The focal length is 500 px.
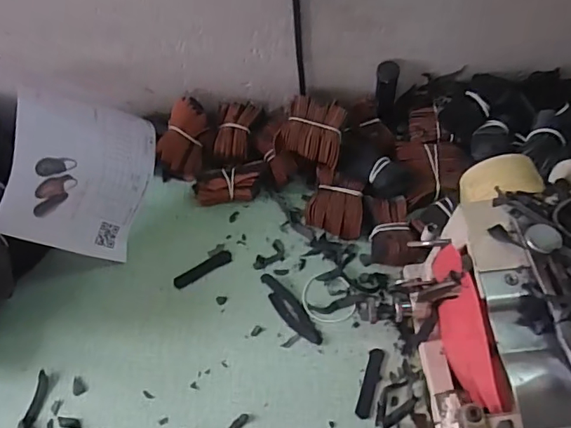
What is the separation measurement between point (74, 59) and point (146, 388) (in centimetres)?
33.3

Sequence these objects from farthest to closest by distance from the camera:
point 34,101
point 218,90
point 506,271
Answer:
point 218,90, point 34,101, point 506,271

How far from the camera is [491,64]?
550 millimetres

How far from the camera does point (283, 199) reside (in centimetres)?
55.9

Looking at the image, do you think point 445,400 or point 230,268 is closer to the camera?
point 445,400

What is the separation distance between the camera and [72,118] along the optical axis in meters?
0.491

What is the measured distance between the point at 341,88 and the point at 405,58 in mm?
82

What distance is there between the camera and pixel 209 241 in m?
0.538

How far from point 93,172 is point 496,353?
1.277 ft

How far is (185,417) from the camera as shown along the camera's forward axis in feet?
1.499

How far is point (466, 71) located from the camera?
55.2 cm

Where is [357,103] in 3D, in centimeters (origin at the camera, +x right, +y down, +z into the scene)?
(8.2, -12.7, 57.6)

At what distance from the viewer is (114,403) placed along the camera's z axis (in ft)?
1.521

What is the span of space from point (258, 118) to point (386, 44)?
158 millimetres

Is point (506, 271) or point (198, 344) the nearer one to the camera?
point (506, 271)

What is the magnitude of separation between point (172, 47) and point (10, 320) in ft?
1.052

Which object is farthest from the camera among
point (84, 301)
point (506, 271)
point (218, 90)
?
point (218, 90)

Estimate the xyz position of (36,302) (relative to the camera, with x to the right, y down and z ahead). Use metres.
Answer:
(-0.257, 0.091, 0.507)

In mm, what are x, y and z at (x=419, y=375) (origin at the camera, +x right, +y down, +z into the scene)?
(127, 154, 467)

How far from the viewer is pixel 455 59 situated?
1.779 ft

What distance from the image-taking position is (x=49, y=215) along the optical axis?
1.501 feet

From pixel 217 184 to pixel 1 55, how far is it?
246mm

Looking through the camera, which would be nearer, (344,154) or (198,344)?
(198,344)
